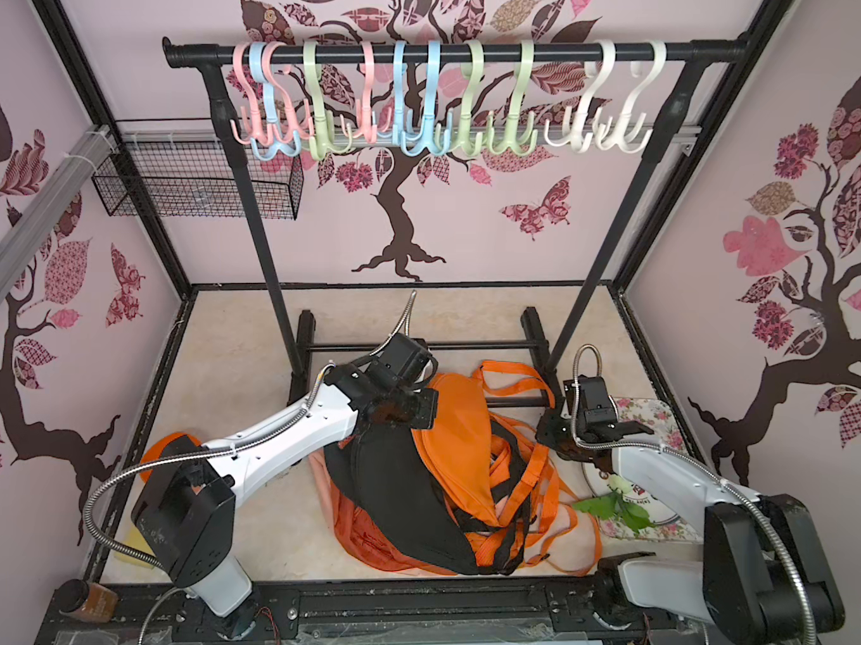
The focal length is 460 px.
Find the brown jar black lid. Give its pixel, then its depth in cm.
(96, 601), 71.5 cm
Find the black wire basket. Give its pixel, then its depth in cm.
(175, 182), 123.5 cm
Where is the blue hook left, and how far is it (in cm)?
(256, 53), 51.2 cm
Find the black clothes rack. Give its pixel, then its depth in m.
(690, 58), 0.529 m
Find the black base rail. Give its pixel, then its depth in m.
(433, 612), 0.762 m
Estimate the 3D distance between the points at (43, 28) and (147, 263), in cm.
48.0
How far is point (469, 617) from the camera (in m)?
0.754
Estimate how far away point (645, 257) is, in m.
1.170
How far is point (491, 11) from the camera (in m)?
0.790
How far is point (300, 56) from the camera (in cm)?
51.2
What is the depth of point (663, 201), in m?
1.061
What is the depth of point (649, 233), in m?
1.122
